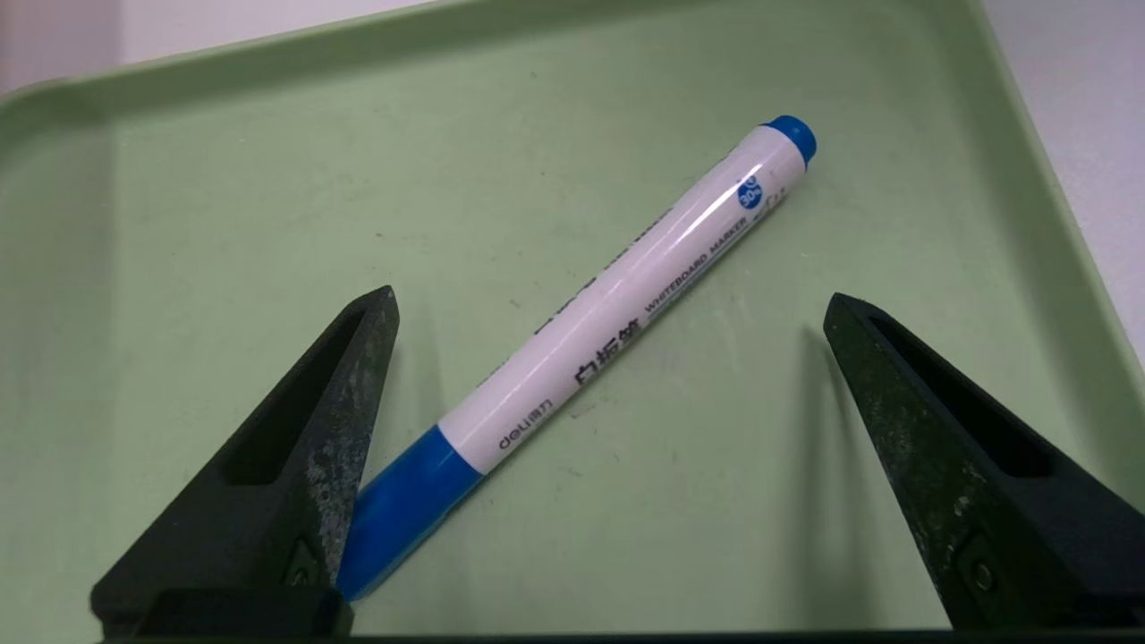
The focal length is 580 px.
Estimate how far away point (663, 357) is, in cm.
13.3
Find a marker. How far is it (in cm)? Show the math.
Pixel: (626, 295)
Edges: (542, 326), (591, 378)
Apparent size = √((591 − 542)² + (378 − 326)²) = 71 px
Actual size ≈ 1.5 cm
Depth = focal length × actual size ÷ apparent size = 580 × 1.5 ÷ 71 = 12.3 cm
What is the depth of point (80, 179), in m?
0.157
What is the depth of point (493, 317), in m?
0.139
